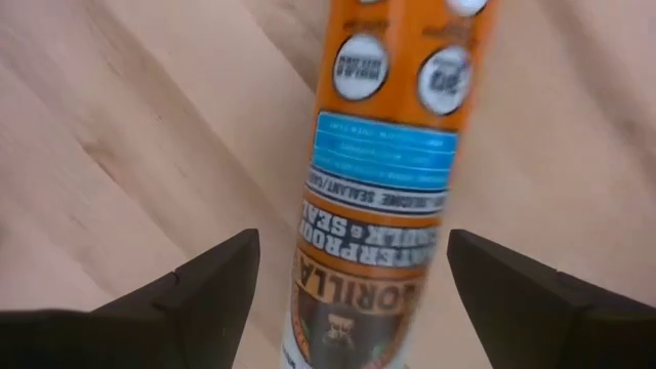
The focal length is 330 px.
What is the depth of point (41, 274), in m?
0.163
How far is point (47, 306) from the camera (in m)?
0.168
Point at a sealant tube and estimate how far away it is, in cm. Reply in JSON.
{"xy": [384, 163], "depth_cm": 8.8}
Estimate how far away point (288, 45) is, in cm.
12.9
